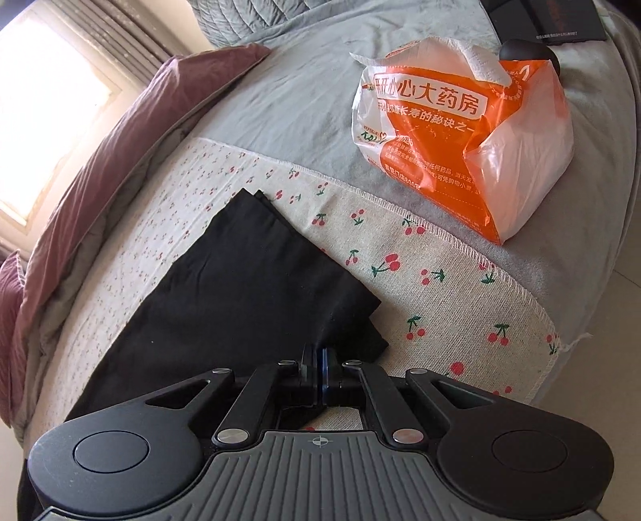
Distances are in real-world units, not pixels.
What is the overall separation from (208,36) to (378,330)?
1.74 m

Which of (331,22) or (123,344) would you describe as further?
(331,22)

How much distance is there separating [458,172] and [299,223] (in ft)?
0.47

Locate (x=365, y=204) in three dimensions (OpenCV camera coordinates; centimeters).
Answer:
(3.1, -5.4, 21.1)

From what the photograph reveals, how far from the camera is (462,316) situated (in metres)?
0.14

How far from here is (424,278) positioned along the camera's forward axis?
0.16 metres

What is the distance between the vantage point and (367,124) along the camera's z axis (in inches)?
7.56

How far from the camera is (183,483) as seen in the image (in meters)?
0.04

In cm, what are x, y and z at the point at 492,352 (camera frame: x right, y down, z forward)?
(8.1, 3.5, 12.5)

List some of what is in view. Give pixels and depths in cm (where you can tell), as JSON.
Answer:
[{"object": "grey bedspread", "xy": [304, 100], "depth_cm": 38.0}, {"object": "pants", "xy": [240, 296], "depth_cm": 23.2}, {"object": "dark box", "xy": [549, 20]}, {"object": "orange-and-white plastic bag", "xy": [460, 132], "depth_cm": 12.9}]

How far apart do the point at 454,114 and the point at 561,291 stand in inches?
4.22

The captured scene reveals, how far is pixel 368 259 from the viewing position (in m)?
0.19

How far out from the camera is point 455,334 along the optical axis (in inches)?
5.39

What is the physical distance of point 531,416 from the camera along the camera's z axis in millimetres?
55

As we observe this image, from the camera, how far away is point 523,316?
12.4 cm

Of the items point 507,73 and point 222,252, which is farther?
point 222,252

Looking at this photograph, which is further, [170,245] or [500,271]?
[170,245]

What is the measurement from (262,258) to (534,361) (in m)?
0.20
